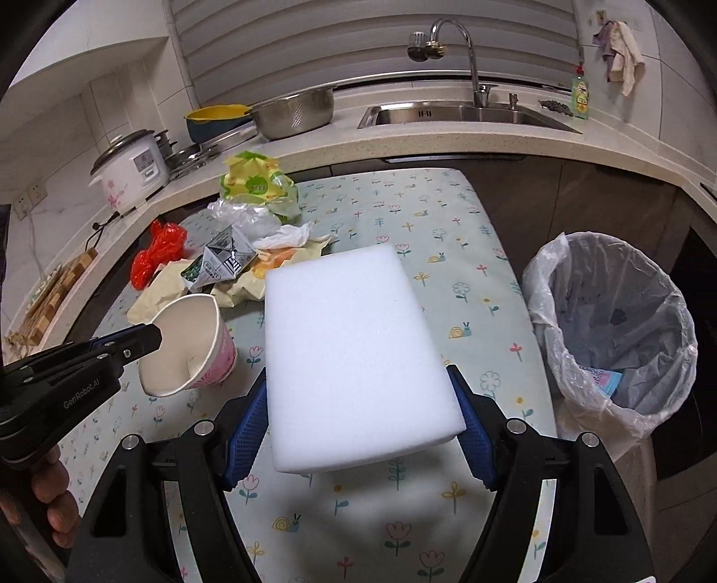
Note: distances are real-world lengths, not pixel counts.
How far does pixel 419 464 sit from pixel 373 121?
77.2 cm

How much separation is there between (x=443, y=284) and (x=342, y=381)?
18.6 centimetres

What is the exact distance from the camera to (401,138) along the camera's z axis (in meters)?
0.447

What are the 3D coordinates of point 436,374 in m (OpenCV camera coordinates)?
(0.028, 0.027, 0.096)

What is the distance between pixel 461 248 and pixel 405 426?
0.247 metres

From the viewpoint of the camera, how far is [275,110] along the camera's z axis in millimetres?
573

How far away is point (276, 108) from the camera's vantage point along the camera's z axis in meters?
0.567

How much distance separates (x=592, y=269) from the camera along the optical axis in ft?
0.936

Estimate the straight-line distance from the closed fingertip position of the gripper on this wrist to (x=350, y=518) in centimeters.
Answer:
10.0

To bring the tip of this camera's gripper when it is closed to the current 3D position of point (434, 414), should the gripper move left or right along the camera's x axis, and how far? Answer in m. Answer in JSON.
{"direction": "right", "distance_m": 0.024}

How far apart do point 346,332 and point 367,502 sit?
0.387ft

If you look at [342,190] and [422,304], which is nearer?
[422,304]

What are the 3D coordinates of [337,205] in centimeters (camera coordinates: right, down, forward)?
(-3.6, -15.0, 41.6)

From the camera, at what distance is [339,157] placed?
1.600 feet

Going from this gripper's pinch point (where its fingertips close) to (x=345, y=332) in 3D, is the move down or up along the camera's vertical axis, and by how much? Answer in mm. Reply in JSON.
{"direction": "up", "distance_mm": 24}

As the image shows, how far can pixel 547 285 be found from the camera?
8.39 inches

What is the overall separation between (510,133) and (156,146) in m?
0.972

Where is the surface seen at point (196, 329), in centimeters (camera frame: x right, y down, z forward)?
(-12.6, 2.1, 18.7)

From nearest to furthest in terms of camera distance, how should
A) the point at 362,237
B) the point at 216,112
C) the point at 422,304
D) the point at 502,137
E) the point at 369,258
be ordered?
the point at 369,258
the point at 422,304
the point at 362,237
the point at 502,137
the point at 216,112

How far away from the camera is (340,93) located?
0.833 m

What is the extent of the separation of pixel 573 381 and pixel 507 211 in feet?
1.599

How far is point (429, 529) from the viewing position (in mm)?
121

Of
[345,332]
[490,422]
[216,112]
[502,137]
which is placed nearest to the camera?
[490,422]

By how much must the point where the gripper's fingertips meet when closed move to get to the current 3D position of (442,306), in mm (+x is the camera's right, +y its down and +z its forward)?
(72, -32, 109)

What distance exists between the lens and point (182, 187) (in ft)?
1.862

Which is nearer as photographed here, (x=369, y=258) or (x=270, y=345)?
(x=270, y=345)

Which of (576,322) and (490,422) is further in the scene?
(576,322)
